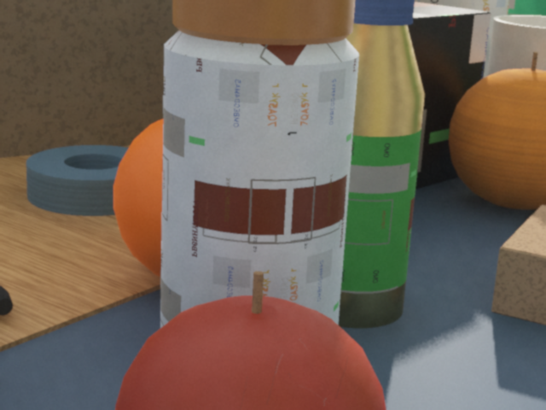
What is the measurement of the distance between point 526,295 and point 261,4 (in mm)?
188

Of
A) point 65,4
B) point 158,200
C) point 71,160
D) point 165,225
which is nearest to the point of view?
point 165,225

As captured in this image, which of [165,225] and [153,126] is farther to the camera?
[153,126]

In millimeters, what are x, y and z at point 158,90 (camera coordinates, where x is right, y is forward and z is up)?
(-75, 622, 75)

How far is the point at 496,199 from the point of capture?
523mm

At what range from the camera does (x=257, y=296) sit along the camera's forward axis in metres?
0.23

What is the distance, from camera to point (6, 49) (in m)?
0.56

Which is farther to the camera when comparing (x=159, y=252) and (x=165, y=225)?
(x=159, y=252)

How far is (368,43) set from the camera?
34.9 centimetres

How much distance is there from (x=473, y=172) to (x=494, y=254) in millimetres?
68

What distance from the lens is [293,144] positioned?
27.5 cm

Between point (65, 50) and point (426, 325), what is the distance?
309 mm

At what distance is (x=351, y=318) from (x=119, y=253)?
0.12 meters

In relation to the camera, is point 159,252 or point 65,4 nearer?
point 159,252

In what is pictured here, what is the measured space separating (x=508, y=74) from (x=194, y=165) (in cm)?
28.8

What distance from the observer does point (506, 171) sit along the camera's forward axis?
0.50 meters

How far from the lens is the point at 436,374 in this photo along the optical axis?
342 millimetres

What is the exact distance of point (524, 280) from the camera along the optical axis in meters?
0.39

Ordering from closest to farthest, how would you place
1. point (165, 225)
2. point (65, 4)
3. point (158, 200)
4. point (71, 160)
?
point (165, 225) < point (158, 200) < point (71, 160) < point (65, 4)

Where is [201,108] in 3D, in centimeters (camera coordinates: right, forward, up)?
(-2.1, 27.5, 2.8)

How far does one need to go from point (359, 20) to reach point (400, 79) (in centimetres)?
2.6

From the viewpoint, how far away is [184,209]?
0.29 meters

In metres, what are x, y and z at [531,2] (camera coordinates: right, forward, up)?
(0.218, 0.800, 0.170)
